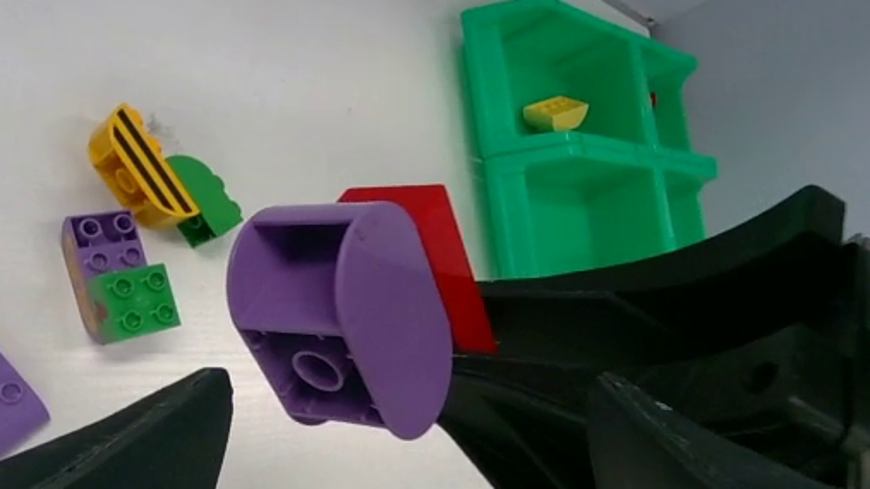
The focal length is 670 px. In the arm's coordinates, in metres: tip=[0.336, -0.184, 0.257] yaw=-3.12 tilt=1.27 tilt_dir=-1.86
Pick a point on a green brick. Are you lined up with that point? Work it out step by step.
Green brick: at (132, 299)
Where the gripper would land if lowered vertically: (388, 387)
Gap right in the picture ~ 0.011 m, after correcting for the viewing angle (in raw pixels, the point is left of the landing spot)
Gap up in the picture ~ 0.060 m
Picture right, in the arm's axes = (cos(yaw), sin(yaw)) = (cos(-3.12), sin(-3.12)) = (-1.000, -0.022)
Picture up, in the arm's axes = (-sin(yaw), cos(yaw)) = (0.022, -1.000)
Move = gap right * picture right + gap up * picture up = 0.011 * (-1.000, -0.022) + 0.060 * (0.022, -1.000) = (-0.010, -0.060) m
New position = tip + move = (0.336, -0.184) + (-0.010, -0.060) = (0.326, -0.244) m
Length of the move = sqrt((-0.010)**2 + (-0.060)**2) = 0.061 m
Lined up (within 0.02 m)? 0.061 >= 0.02, so no
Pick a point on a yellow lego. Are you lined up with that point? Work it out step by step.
Yellow lego: at (124, 153)
Where the gripper would land if lowered vertically: (388, 387)
Gap right in the picture ~ 0.000 m
Gap up in the picture ~ 0.131 m
Picture right, in the arm's axes = (cos(yaw), sin(yaw)) = (cos(-3.12), sin(-3.12)) = (-1.000, -0.022)
Picture up, in the arm's axes = (-sin(yaw), cos(yaw)) = (0.022, -1.000)
Move = gap right * picture right + gap up * picture up = 0.000 * (-1.000, -0.022) + 0.131 * (0.022, -1.000) = (0.003, -0.131) m
New position = tip + move = (0.336, -0.184) + (0.003, -0.131) = (0.339, -0.315) m
Length of the move = sqrt(0.003**2 + (-0.131)**2) = 0.131 m
Lined up (within 0.02 m)? 0.131 >= 0.02, so no
